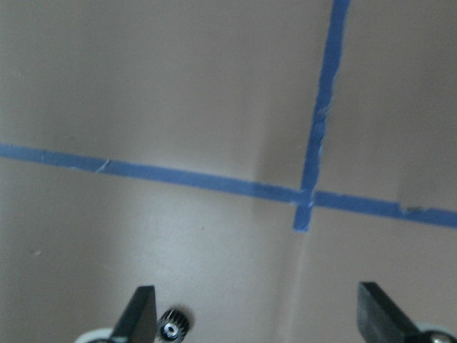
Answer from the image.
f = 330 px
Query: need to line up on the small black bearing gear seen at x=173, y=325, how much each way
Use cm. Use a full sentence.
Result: The in-plane displacement between the gripper axis and the small black bearing gear seen at x=173, y=325 amounts to 5.1 centimeters left and 5.8 centimeters down.
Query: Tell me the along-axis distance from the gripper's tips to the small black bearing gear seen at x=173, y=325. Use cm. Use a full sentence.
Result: Measured along the approach axis, the fingertips are short of the small black bearing gear seen at x=173, y=325 by 6.7 centimeters.
